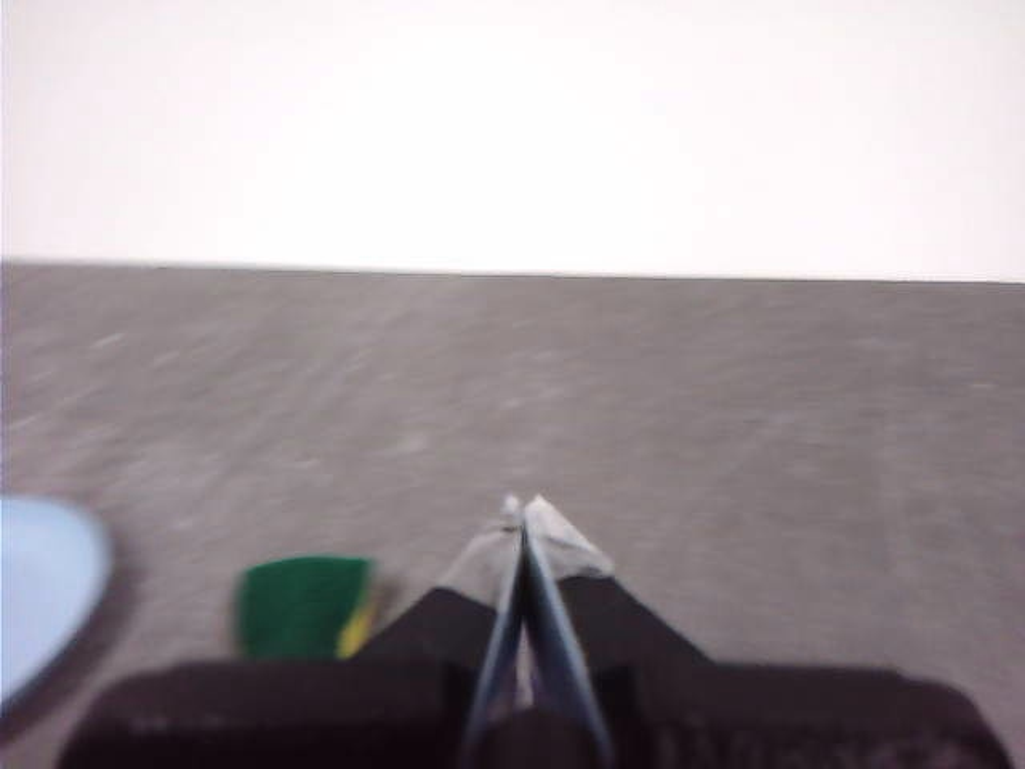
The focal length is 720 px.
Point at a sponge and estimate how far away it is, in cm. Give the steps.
Location: (300, 607)
Endpoints: (237, 606), (369, 606)
Size in pixels = 369 - 237 = 132 px
Actual size ≈ 6.4 cm
Depth = focal length × actual size / size in pixels = 720 × 6.4 / 132 = 34.9 cm
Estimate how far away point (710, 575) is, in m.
0.408
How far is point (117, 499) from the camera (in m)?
0.485
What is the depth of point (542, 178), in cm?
75.6
